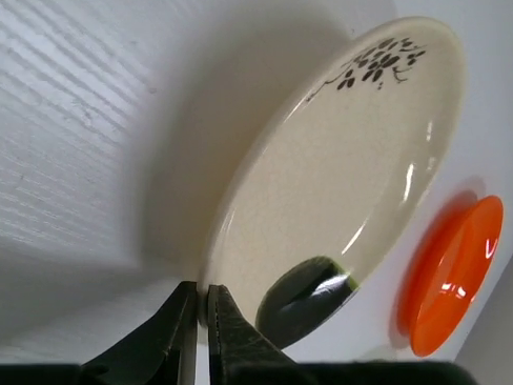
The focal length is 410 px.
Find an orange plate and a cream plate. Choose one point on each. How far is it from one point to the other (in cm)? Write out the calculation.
Orange plate: at (452, 274), depth ≈ 37.0 cm
Cream plate: at (342, 177), depth ≈ 18.3 cm
Gap in the image plane ≈ 16.6 cm
Depth gap = 37.0 - 18.3 = 18.7 cm
Total distance = √(gap in the image plane² + depth gap²) = √(16.6² + 18.7²) = 25.0 cm
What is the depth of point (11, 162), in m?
0.103
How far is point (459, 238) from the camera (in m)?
0.336
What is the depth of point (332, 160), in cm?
17.3
